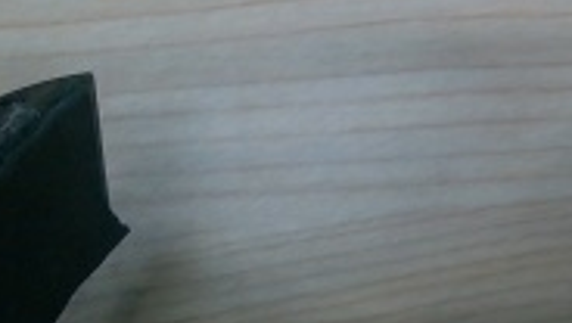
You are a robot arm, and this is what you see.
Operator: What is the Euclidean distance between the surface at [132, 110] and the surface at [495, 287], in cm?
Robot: 6.9 cm
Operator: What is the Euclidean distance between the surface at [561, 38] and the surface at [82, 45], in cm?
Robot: 8.9 cm
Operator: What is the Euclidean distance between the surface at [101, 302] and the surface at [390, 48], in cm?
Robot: 6.4 cm
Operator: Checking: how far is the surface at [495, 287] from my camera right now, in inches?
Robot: 4.1 in
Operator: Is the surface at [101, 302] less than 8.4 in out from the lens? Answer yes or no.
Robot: yes
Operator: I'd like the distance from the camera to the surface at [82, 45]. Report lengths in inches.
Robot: 5.1 in
